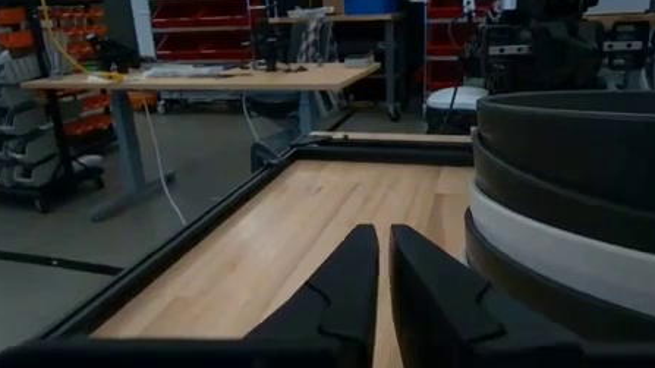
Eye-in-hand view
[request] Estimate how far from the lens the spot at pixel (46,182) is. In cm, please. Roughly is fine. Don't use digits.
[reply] three hundred twenty-seven centimetres
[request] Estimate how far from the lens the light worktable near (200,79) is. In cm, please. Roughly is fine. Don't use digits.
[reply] two hundred fifty-five centimetres
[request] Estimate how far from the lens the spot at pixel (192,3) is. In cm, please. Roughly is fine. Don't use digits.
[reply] five hundred forty-three centimetres
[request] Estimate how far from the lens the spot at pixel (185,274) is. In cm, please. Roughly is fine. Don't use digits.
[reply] fifty centimetres
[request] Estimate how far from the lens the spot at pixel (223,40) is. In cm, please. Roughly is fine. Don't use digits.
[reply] five hundred thirty-eight centimetres
